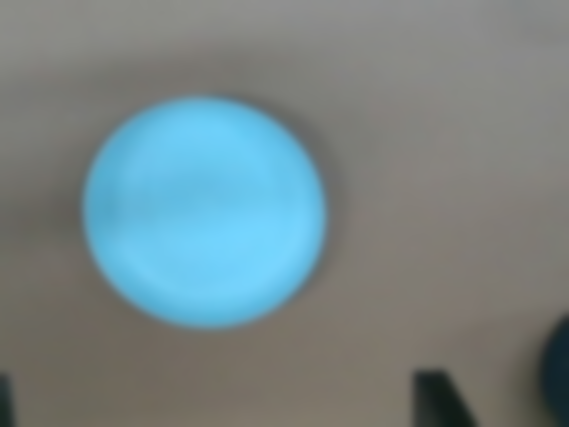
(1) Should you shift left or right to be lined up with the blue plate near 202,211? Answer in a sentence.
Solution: For alignment with the blue plate near 202,211, the direction of travel is left.
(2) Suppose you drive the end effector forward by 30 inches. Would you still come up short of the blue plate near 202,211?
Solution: no
